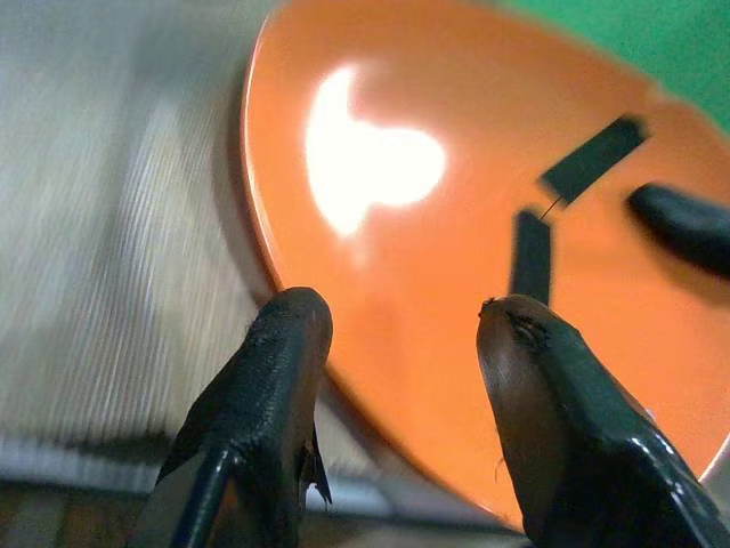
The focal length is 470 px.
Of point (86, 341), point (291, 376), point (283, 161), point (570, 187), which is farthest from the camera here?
point (570, 187)

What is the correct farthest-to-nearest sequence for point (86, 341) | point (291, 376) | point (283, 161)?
point (283, 161) → point (86, 341) → point (291, 376)

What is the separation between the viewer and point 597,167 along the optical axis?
0.715 ft

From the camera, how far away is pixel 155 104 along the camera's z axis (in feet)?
0.535

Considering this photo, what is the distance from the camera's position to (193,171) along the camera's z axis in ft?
0.492

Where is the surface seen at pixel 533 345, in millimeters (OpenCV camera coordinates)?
(27, 11, 76)

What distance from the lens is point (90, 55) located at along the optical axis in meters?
0.163

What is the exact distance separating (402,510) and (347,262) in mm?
71

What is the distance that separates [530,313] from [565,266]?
12.1cm

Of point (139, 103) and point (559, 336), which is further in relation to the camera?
point (139, 103)

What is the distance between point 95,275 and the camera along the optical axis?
11.4cm

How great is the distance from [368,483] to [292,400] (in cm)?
5.7

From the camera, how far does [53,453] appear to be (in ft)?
0.304

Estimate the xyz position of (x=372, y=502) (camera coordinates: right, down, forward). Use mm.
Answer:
(1, 55, 112)

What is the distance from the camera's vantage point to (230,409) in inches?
2.44

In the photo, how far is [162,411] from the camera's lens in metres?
0.103

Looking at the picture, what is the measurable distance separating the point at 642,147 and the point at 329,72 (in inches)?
6.25

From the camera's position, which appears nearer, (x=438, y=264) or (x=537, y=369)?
(x=537, y=369)

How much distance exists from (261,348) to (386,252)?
85mm

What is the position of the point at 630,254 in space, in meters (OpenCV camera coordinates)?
(0.115, -0.009, 0.204)

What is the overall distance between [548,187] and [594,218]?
2.6 centimetres

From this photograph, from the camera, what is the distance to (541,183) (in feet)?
0.666

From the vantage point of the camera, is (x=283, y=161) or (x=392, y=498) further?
(x=283, y=161)
